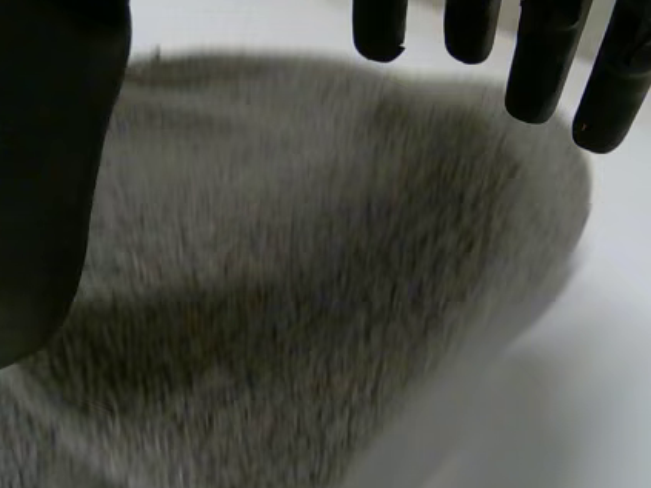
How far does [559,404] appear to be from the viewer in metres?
0.197

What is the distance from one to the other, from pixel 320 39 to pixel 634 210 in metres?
0.361

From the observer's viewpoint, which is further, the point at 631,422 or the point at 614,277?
the point at 614,277

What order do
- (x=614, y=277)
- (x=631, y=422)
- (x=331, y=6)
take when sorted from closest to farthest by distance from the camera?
1. (x=631, y=422)
2. (x=614, y=277)
3. (x=331, y=6)

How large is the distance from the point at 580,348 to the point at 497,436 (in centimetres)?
6.0

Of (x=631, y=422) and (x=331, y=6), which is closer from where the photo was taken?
(x=631, y=422)

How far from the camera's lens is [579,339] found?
22.5 cm

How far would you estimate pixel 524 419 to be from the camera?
189mm

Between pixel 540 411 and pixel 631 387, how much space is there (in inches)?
1.61

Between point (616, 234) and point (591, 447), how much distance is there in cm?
15.2

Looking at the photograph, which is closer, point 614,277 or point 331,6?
point 614,277

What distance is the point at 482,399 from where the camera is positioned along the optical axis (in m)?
0.195

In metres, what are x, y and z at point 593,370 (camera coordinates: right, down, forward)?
(0.097, 0.045, 0.212)

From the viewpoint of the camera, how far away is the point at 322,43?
1.895ft

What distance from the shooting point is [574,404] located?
19.7 centimetres

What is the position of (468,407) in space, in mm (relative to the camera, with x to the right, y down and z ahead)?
(46, 53, 192)

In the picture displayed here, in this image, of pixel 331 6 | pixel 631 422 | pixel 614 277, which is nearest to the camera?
pixel 631 422

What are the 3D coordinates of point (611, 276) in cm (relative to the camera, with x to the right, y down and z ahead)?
(12.8, 1.4, 26.4)

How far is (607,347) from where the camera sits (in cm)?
22.3

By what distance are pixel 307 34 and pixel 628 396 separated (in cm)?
48.6

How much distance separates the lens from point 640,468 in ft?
0.586

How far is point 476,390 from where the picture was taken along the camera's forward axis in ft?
0.651

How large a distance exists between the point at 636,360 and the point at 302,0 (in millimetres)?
617
